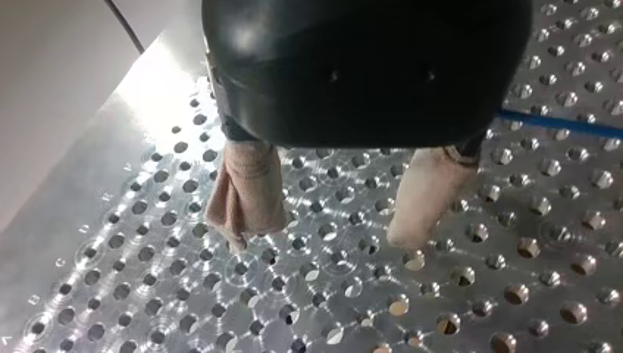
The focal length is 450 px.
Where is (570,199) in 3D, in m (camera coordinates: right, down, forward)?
(0.105, 0.004, 0.185)

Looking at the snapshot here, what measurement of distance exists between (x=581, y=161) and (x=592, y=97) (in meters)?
0.036

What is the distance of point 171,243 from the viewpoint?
0.213m

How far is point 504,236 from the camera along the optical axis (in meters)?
0.182

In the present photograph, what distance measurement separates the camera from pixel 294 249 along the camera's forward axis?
199 mm

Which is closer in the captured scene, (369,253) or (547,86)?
(369,253)

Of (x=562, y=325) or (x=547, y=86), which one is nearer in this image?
(x=562, y=325)

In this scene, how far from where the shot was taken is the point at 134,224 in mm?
224

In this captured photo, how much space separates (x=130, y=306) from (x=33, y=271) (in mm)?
62

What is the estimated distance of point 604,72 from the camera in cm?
21.3

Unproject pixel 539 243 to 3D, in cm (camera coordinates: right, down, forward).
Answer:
(8.9, 2.1, 17.8)

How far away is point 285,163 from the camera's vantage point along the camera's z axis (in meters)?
0.225

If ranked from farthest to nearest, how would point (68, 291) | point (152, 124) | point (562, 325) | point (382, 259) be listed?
point (152, 124), point (68, 291), point (382, 259), point (562, 325)

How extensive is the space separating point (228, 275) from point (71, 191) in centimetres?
11.1

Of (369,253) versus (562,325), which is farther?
(369,253)

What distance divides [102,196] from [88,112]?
82 mm

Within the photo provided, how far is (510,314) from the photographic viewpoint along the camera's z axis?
0.545 ft

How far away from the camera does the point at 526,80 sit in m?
0.220

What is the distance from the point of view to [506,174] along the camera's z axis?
196 mm

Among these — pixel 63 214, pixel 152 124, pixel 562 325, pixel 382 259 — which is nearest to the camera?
pixel 562 325

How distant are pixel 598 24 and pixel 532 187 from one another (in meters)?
0.106

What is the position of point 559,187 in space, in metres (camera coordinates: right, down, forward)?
(0.102, -0.001, 0.188)

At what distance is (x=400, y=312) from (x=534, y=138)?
10.0 centimetres
